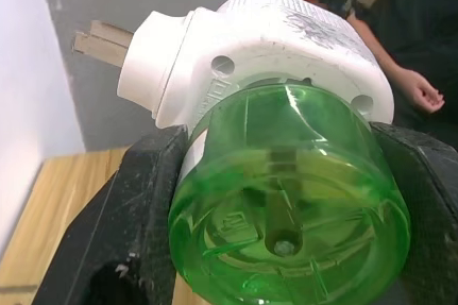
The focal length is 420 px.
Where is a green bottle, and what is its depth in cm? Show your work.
Location: (289, 219)
Opposite edges: (173, 204), (404, 204)
Span in the image = 404 − 173 = 231 px
True span ≈ 3.9 cm
Distance from the camera = focal length × true span ÷ span in the image = 420 × 3.9 ÷ 231 = 7.1 cm
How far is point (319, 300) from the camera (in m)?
0.08
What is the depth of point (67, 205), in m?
0.48
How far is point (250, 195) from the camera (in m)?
0.07
